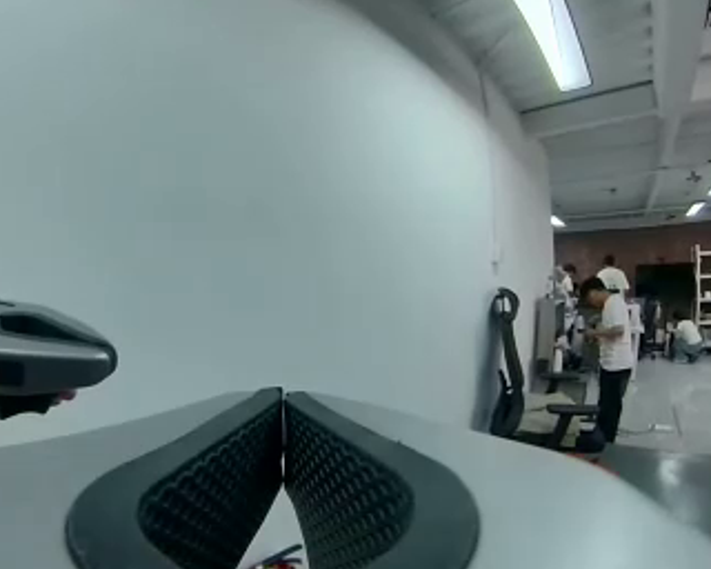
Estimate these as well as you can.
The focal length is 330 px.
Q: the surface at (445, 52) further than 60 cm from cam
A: Yes
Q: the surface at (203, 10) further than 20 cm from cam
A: Yes
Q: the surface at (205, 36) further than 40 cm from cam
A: Yes
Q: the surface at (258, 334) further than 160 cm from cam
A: No
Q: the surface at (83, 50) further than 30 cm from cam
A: Yes
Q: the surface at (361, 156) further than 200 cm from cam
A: No
